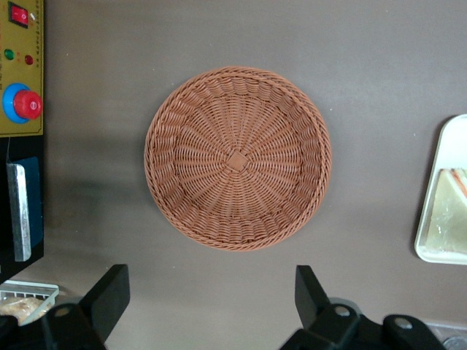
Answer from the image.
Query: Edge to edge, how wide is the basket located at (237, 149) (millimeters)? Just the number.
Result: 292
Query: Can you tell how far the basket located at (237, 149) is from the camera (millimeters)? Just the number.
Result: 477
